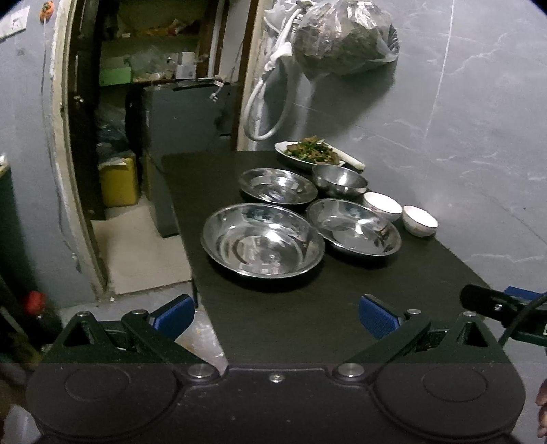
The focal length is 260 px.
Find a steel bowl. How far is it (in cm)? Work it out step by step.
Position in the image: (263, 241)
Endpoints: (202, 233), (324, 248)
Span in pixels = √((324 - 202)² + (248 - 233)²) = 123 px
Actual span ≈ 16.1 cm
Depth = focal length × actual span / span in pixels = 260 × 16.1 / 123 = 34.0 cm
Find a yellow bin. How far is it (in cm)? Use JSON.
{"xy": [118, 171], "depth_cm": 143.5}
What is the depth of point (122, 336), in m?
0.08
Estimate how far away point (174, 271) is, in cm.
124.6
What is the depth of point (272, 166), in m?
0.62
